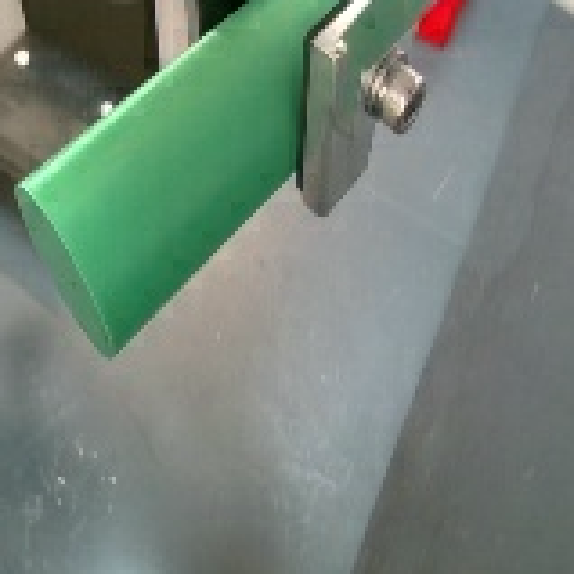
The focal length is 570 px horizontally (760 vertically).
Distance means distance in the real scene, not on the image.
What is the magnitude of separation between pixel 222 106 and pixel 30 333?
0.23 meters

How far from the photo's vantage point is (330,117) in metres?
0.11

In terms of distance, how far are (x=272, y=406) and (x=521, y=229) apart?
0.501 ft

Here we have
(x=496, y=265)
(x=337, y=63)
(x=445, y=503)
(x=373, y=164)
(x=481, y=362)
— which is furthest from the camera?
(x=373, y=164)

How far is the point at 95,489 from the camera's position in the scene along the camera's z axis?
265mm

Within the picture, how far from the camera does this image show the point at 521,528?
8.33 inches

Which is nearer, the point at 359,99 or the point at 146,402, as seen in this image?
the point at 359,99

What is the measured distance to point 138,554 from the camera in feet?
0.83

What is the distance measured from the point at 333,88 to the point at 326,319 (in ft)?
0.70

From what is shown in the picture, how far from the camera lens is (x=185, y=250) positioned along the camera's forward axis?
112 mm

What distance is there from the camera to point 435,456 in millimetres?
259

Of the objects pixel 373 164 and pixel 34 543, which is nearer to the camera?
pixel 34 543

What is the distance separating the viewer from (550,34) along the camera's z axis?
429 millimetres

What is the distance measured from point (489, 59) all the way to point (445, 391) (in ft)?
0.78

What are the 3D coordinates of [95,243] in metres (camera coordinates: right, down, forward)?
(-0.035, -0.006, 0.100)

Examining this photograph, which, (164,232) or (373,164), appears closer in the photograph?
(164,232)

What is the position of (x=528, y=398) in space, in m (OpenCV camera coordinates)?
(0.100, 0.034, 0.243)

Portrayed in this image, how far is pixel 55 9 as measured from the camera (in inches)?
14.20

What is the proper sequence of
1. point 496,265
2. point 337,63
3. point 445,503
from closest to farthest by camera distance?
point 337,63 < point 445,503 < point 496,265

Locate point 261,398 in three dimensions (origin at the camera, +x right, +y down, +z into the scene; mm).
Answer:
(-13, 42, 292)

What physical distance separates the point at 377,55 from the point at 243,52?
0.03 metres

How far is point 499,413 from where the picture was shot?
0.815ft

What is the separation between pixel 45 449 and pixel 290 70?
8.37 inches
